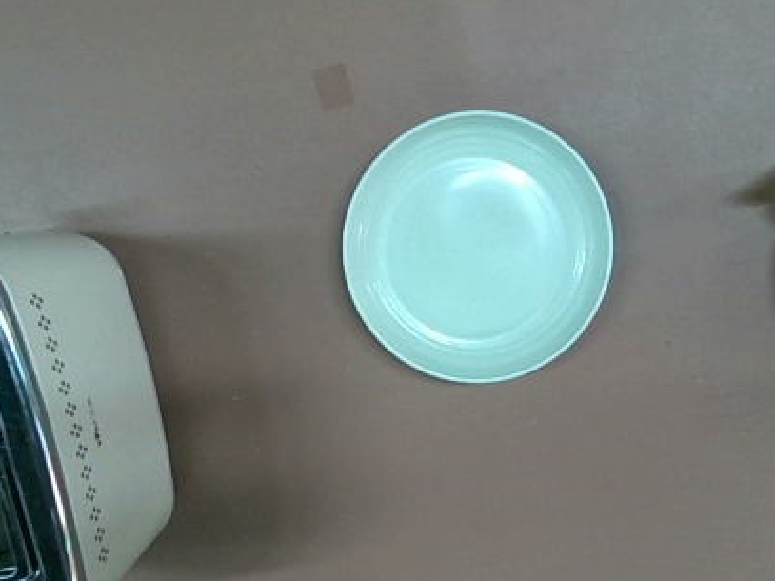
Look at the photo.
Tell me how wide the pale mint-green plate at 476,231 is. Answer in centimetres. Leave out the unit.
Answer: 20.0
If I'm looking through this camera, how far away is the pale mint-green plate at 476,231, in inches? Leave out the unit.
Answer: 22.0
